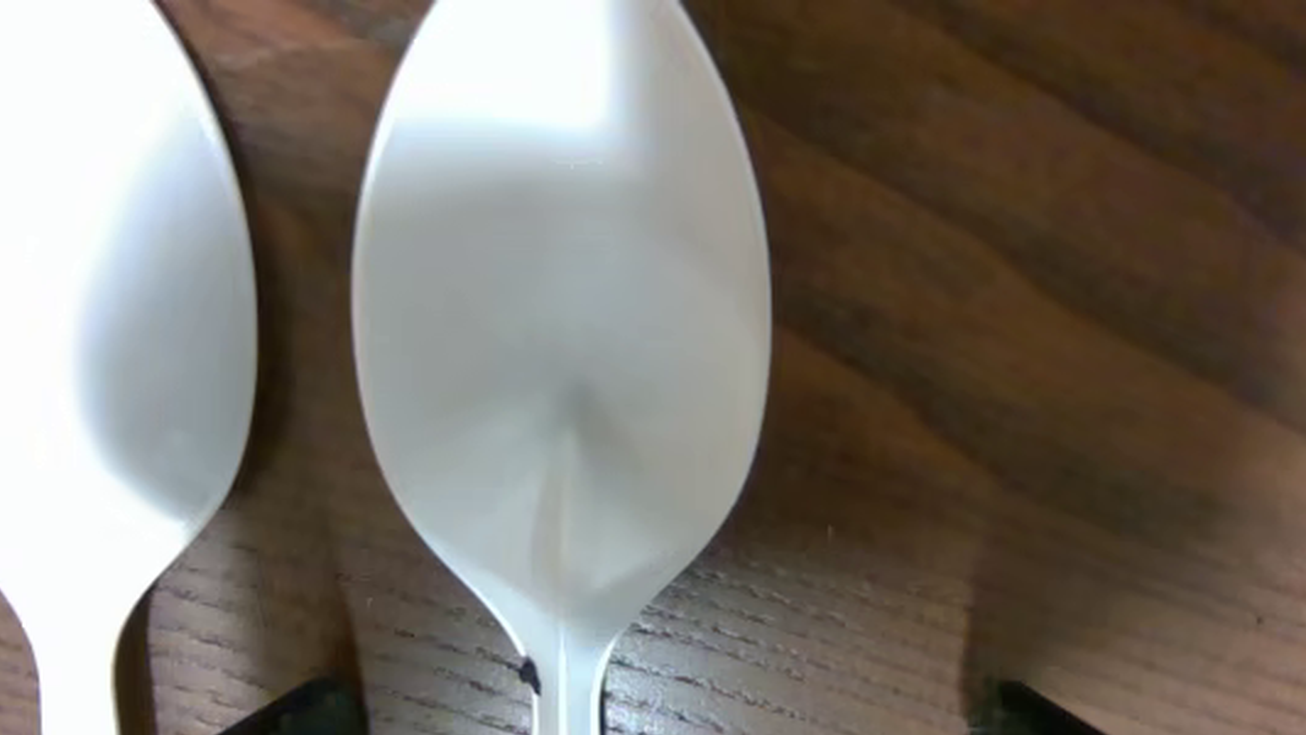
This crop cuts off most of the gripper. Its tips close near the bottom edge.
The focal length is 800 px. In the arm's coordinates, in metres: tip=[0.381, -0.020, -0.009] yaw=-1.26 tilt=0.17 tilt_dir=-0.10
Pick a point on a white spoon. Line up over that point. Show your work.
White spoon: at (564, 258)
Where the gripper would land: (645, 706)
Gap right in the image ≈ -0.009 m
Gap up in the image ≈ 0.054 m
Image right, in the arm's axes = (cos(yaw), sin(yaw)) = (cos(-1.26), sin(-1.26)) = (0.306, -0.952)
Image up, in the arm's axes = (-sin(yaw), cos(yaw)) = (0.952, 0.306)
Move = gap right * image right + gap up * image up = -0.009 * (0.306, -0.952) + 0.054 * (0.952, 0.306) = (0.049, 0.025) m
New position = tip + move = (0.381, -0.020) + (0.049, 0.025) = (0.430, 0.005) m
Length of the move = sqrt(0.049^2 + 0.025^2) = 0.055 m
Lined up before the move (within 0.02 m)? 0.055 >= 0.02, so no
